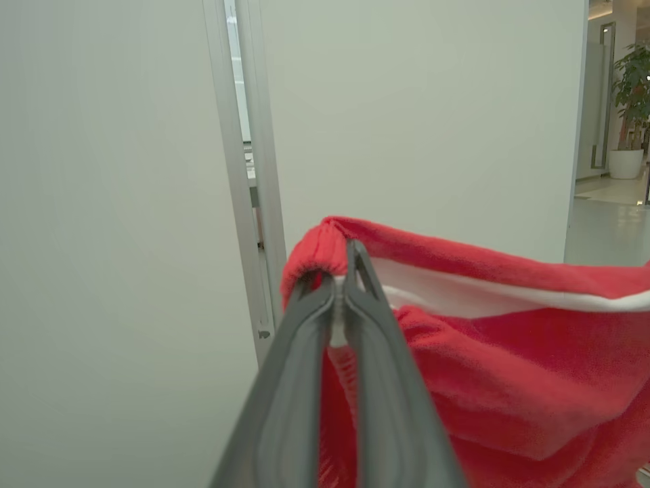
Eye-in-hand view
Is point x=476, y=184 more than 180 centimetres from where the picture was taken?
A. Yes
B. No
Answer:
B
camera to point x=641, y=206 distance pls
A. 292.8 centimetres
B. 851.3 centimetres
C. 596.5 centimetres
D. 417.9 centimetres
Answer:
A
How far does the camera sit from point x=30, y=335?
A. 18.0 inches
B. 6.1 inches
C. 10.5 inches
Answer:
A
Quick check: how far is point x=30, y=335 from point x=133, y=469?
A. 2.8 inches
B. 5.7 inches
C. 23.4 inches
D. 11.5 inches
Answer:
D
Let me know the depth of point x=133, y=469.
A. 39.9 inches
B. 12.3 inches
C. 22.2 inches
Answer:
C
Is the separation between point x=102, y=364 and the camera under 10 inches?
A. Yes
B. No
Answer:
B
